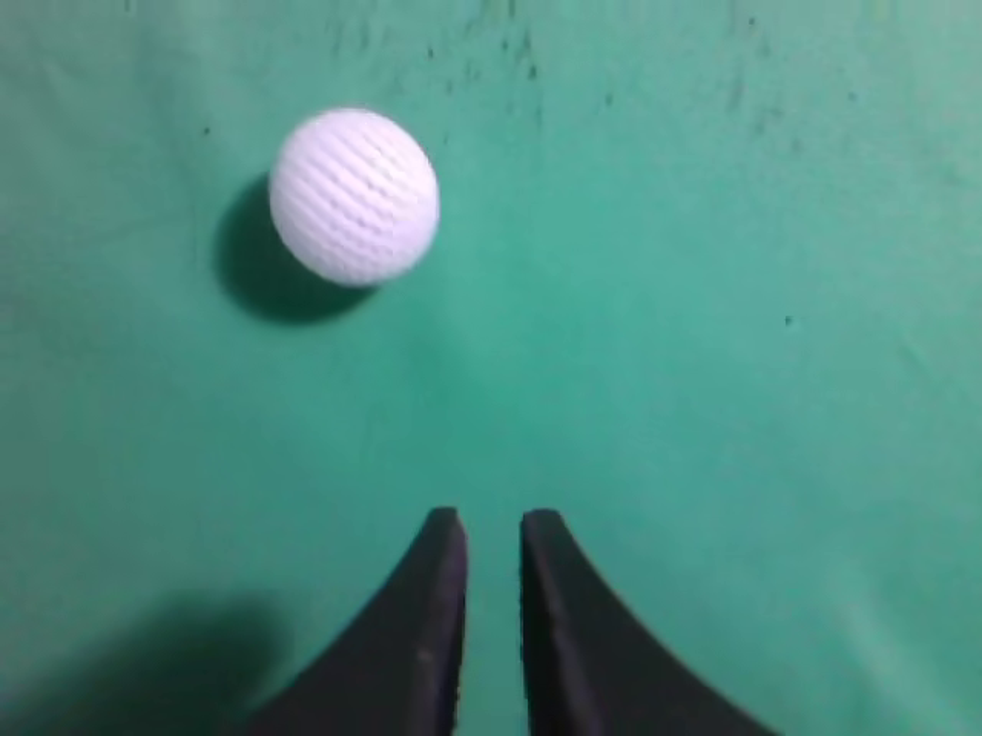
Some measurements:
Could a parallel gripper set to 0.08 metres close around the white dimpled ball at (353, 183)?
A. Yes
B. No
A.
